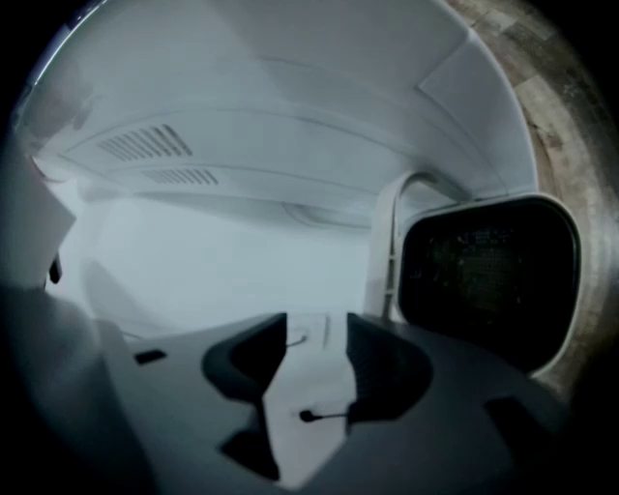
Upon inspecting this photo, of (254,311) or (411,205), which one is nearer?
(411,205)

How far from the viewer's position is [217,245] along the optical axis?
0.241m

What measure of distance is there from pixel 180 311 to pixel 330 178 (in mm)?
357

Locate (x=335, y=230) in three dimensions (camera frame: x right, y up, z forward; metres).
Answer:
(0.046, 0.029, 0.273)

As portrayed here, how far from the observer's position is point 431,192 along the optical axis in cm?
12.6

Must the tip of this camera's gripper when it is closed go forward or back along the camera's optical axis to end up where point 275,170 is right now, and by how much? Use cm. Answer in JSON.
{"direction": "forward", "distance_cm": 3.3}

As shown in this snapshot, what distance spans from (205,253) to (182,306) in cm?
12.4

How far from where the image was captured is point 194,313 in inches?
8.97

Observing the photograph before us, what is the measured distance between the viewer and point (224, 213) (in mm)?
244

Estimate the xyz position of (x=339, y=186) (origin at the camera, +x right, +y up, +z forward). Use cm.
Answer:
(3.3, 6.7, 15.6)

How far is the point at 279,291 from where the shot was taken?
25.8 centimetres

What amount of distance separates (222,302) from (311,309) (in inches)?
6.68

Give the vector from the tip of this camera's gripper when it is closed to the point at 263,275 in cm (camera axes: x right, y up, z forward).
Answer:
(-7.8, 0.0, 14.8)

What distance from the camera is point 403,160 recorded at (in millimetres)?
91

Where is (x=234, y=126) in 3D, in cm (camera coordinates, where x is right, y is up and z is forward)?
(-5.3, 8.3, 7.7)

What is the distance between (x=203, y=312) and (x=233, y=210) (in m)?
0.207

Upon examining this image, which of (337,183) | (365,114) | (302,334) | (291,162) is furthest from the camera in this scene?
(302,334)

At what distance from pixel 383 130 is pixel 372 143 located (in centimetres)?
1.4

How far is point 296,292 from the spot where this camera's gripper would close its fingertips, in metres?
0.161

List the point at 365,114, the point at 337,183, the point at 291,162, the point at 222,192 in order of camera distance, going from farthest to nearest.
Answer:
the point at 222,192, the point at 337,183, the point at 291,162, the point at 365,114

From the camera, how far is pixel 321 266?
272 millimetres

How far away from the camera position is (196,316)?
0.748 ft

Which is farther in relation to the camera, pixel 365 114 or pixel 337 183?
pixel 337 183

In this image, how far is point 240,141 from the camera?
9.5 centimetres

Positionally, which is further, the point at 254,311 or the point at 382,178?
the point at 254,311

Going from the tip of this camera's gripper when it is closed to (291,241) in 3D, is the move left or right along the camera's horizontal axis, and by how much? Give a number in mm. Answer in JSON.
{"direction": "left", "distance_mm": 28}

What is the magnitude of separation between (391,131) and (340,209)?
169mm
